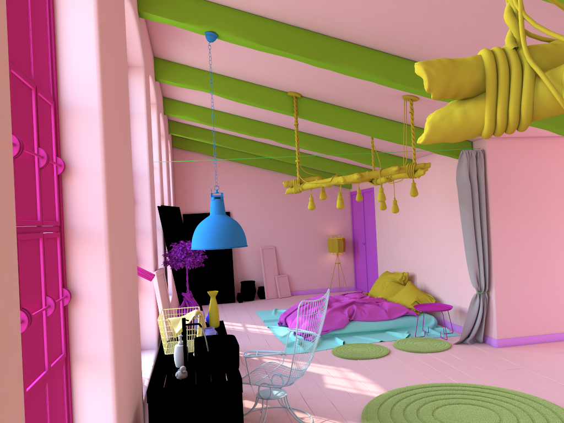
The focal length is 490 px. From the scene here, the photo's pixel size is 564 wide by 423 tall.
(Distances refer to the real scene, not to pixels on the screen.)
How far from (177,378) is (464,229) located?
15.9 ft

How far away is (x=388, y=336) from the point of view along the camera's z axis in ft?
25.4

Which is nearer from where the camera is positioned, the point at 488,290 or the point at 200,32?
the point at 200,32

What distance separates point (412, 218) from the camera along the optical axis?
922 centimetres

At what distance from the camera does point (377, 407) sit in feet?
15.6

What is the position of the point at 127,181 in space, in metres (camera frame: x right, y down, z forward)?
(-0.97, -0.22, 3.07)

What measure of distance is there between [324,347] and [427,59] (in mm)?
4368

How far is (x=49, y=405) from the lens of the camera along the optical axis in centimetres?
197

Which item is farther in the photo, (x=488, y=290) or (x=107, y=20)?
(x=488, y=290)

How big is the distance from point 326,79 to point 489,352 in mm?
4213

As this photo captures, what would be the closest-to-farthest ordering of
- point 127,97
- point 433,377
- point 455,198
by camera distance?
point 127,97 → point 433,377 → point 455,198

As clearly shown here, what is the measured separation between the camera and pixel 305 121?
26.2 ft

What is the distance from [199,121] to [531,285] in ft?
19.1

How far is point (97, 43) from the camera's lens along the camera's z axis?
2318 mm

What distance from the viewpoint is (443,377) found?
5.70 meters

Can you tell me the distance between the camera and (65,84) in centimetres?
229

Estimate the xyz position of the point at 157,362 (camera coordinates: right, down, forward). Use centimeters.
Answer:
(-102, 120, 402)

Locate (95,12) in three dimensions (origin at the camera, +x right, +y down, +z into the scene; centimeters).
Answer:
(-89, -97, 232)

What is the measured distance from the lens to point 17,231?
170 centimetres

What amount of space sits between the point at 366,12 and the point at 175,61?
10.2ft

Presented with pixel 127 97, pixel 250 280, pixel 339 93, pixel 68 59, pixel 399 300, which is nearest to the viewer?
pixel 68 59

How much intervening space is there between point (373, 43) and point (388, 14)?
1.99ft

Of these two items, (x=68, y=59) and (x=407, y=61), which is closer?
(x=68, y=59)
